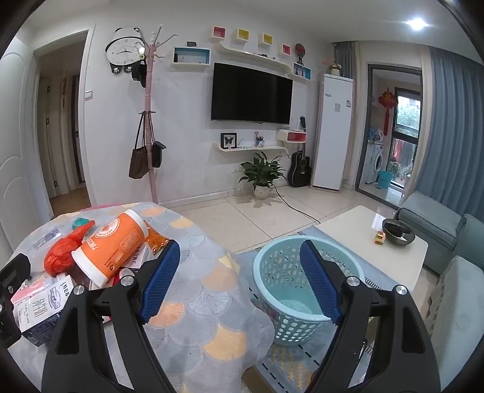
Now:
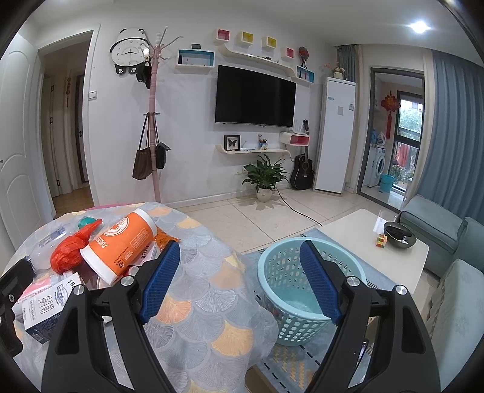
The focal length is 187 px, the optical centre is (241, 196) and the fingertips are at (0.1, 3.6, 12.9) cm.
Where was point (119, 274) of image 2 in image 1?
[110, 277]
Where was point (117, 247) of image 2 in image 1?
[107, 249]
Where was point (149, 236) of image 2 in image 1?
[140, 238]
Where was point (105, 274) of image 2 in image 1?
[95, 277]
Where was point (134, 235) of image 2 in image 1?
[125, 237]
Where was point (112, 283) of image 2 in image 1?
[103, 285]
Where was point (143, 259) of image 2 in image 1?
[134, 260]
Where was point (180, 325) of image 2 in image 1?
[172, 328]
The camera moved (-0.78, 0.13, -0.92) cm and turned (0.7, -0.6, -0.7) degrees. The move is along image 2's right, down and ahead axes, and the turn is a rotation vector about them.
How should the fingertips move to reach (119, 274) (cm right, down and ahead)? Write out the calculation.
In image 1: (110, 277)
Lens distortion: too large to triangulate
Depth ≈ 17.2 cm
Right of the camera ≈ -14.6 cm
Down from the camera ≈ 9.3 cm
Offset = (right, down, depth) − fingertips = (-14.6, 9.3, 17.2) − (0.1, 3.6, 12.9) = (-14.7, 5.7, 4.3) cm
Between the fingers? no
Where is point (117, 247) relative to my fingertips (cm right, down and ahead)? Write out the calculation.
In image 1: (107, 249)
Lens distortion: too large to triangulate
Depth ≈ 18.4 cm
Right of the camera ≈ -15.2 cm
Down from the camera ≈ 6.2 cm
Offset = (right, down, depth) − fingertips = (-15.2, 6.2, 18.4) − (0.1, 3.6, 12.9) = (-15.3, 2.6, 5.5) cm
Between the fingers? no
